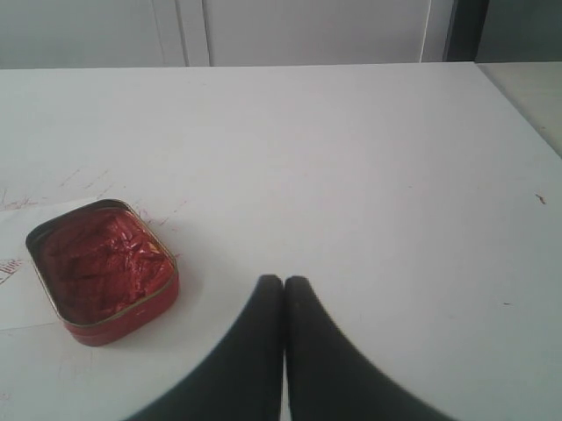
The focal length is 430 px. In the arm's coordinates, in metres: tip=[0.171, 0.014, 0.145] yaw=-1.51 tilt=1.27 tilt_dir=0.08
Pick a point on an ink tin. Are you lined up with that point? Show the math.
Ink tin: pixel (97, 269)
Where the gripper would land if lowered vertically: below the picture
Gap right in the picture ~ -0.135 m
Gap up in the picture ~ 0.138 m
Picture right, in the arm's axes = (cos(yaw), sin(yaw)) = (cos(-1.51), sin(-1.51)) = (0.061, -0.998)
Picture up, in the arm's axes = (-sin(yaw), cos(yaw)) = (0.998, 0.061)
Move = gap right * picture right + gap up * picture up = -0.135 * (0.061, -0.998) + 0.138 * (0.998, 0.061) = (0.129, 0.143) m
New position = tip + move = (0.171, 0.014) + (0.129, 0.143) = (0.300, 0.157) m
Length of the move = sqrt(0.129**2 + 0.143**2) = 0.193 m
Lined up (within 0.02 m)? 0.193 >= 0.02, so no
